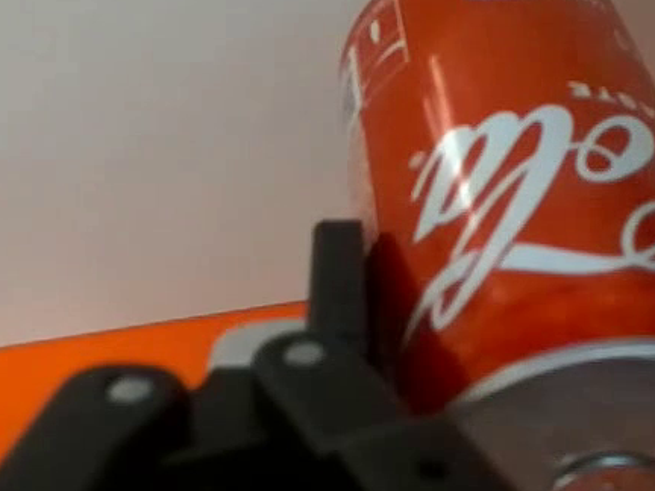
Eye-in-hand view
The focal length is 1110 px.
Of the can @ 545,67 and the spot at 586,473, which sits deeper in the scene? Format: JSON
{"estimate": "can @ 545,67"}
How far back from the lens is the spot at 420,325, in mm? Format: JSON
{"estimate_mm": 143}
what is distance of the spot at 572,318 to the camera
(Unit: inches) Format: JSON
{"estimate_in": 5.2}
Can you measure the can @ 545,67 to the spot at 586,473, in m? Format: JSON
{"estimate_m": 0.062}
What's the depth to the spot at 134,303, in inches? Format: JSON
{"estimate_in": 14.6}
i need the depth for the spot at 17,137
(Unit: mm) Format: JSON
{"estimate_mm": 276}
